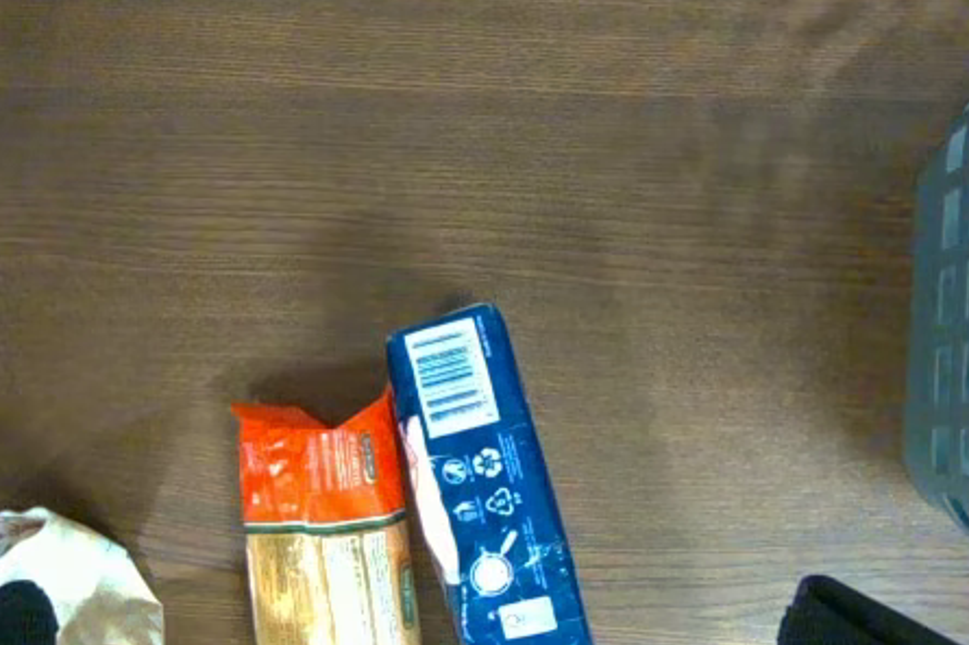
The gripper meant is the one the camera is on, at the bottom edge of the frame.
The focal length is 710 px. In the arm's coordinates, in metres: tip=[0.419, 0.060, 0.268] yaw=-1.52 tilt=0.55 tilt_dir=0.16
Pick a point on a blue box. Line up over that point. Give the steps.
Blue box: at (480, 484)
Where the gripper would land: (473, 496)
Offset right in the image ≈ 0.003 m
Offset up in the image ≈ 0.006 m
Image right, in the arm's axes = (cos(yaw), sin(yaw)) = (cos(-1.52), sin(-1.52)) = (0.051, -0.999)
Image up, in the arm's axes = (-sin(yaw), cos(yaw)) = (0.999, 0.051)
Move = offset right * image right + offset up * image up = 0.003 * (0.051, -0.999) + 0.006 * (0.999, 0.051) = (0.006, -0.003) m
Target = tip + move = (0.419, 0.060) + (0.006, -0.003) = (0.425, 0.057) m
Distance to move = sqrt(0.006^2 + (-0.003)^2) = 0.007 m
Lined up already (within 0.02 m)? 0.007 < 0.02, so yes
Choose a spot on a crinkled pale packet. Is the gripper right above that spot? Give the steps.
Crinkled pale packet: at (20, 545)
Where the gripper would land: (473, 496)
Offset right in the image ≈ -0.213 m
Offset up in the image ≈ -0.027 m
Image right, in the arm's axes = (cos(yaw), sin(yaw)) = (cos(-1.52), sin(-1.52)) = (0.051, -0.999)
Image up, in the arm's axes = (-sin(yaw), cos(yaw)) = (0.999, 0.051)
Move = offset right * image right + offset up * image up = -0.213 * (0.051, -0.999) + (-0.027) * (0.999, 0.051) = (-0.038, 0.211) m
Target = tip + move = (0.419, 0.060) + (-0.038, 0.211) = (0.381, 0.271) m
Distance to move = sqrt((-0.038)^2 + 0.211^2) = 0.214 m
Lined up (within 0.02 m)? 0.214 >= 0.02, so no
